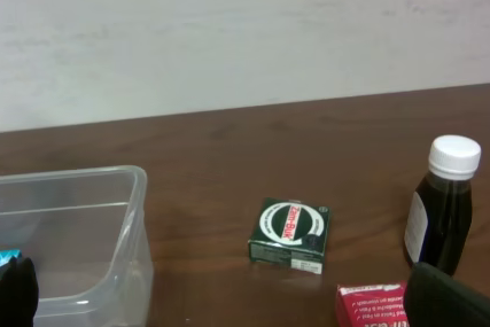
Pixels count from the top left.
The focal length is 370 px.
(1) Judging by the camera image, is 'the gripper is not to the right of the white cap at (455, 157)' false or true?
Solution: true
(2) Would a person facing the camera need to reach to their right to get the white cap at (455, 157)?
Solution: no
